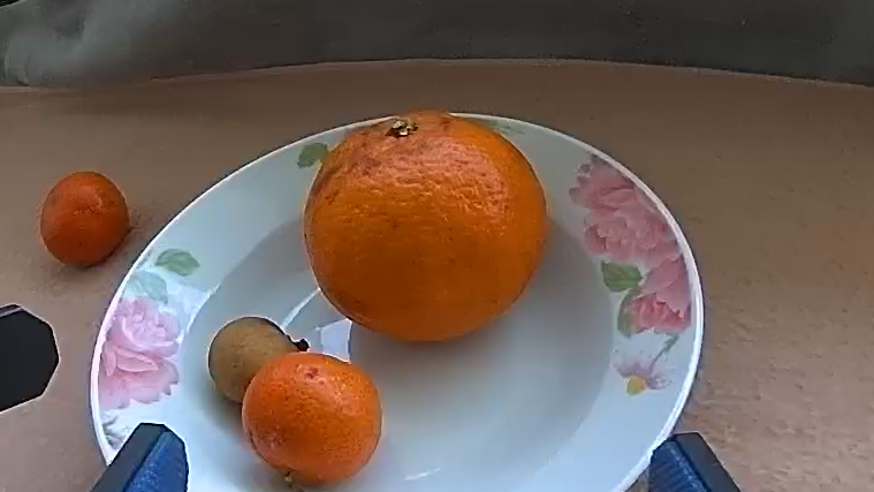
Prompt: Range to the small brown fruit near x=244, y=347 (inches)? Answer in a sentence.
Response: The small brown fruit near x=244, y=347 sits 7.9 in from the camera.

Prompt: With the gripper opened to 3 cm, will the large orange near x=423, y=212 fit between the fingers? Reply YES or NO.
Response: NO

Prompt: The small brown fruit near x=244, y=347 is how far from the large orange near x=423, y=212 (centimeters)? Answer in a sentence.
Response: distance from the large orange near x=423, y=212 to the small brown fruit near x=244, y=347 is roughly 6.6 cm

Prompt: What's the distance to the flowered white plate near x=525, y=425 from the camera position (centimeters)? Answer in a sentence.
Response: From the viewpoint of this photo, the flowered white plate near x=525, y=425 is 18.6 cm away.

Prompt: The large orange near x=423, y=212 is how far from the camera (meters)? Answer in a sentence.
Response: The large orange near x=423, y=212 has a depth from the camera of 0.184 m.

